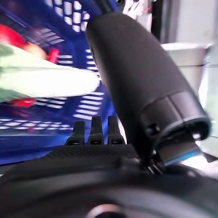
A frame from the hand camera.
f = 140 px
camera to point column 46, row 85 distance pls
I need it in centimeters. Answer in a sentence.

Point column 46, row 85 appears at a camera distance of 30.7 centimeters.

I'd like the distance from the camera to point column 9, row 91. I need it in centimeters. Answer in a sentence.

In camera coordinates, point column 9, row 91 has a depth of 27.7 centimeters.

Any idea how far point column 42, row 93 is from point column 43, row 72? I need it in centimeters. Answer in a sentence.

The distance of point column 42, row 93 from point column 43, row 72 is about 4.5 centimeters.

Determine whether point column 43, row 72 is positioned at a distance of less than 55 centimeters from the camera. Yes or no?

yes

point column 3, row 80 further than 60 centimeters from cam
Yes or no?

no

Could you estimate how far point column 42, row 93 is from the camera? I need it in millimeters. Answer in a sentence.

Looking through the camera, point column 42, row 93 is about 307 millimeters away.

